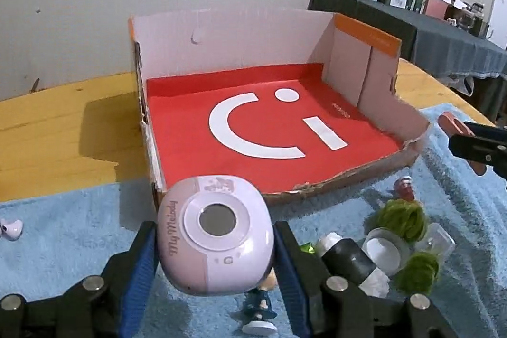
Which is farther away in this picture, the lilac rounded gadget seen at (x=215, y=239) or the cardboard box seen at (x=284, y=100)? Reply in plain English. Answer: My answer is the cardboard box.
Any idea how wide the lilac rounded gadget seen at (x=215, y=239) is? A rough figure will do. Reply in plain English. Answer: About 4 cm, judging by the image.
Tell me how far it is between the cardboard box seen at (x=284, y=100) and the small figurine seen at (x=257, y=306). A rough figure will do. Reply in plain English. Answer: Close to 27 cm.
How far from the camera would you say the small figurine seen at (x=257, y=306) is? A rough figure will do. Reply in plain English. Answer: It's 16 cm away.
